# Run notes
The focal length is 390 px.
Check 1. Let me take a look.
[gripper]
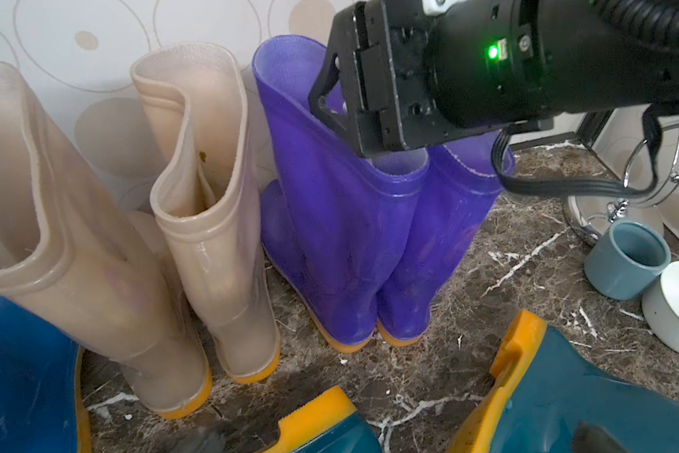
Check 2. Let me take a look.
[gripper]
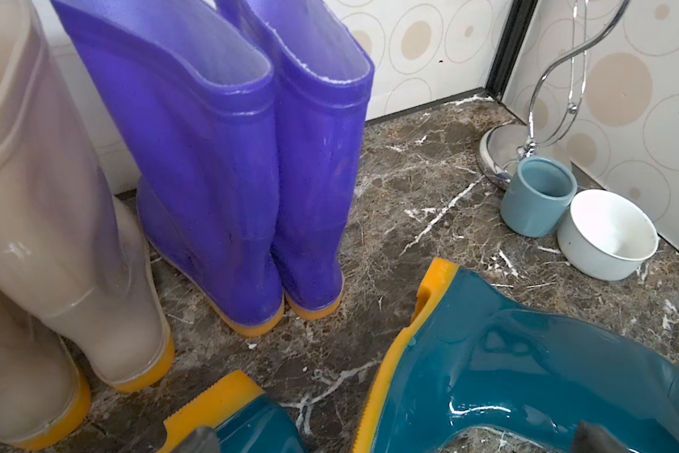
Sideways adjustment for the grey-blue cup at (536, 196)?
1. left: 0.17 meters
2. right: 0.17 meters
2.

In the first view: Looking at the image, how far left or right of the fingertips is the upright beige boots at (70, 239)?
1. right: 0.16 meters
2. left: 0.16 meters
2.

